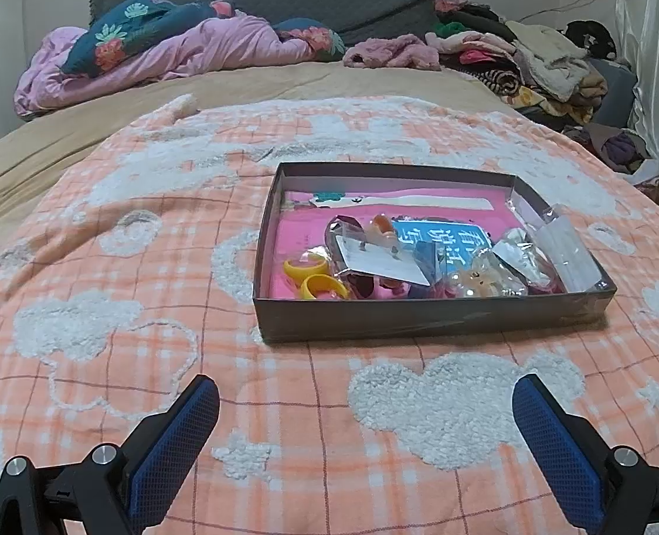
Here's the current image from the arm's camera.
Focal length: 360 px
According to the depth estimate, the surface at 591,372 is 22.9 cm from the camera.
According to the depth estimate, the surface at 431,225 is 36.6 cm from the camera.
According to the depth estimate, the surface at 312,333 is 24.8 cm from the camera.
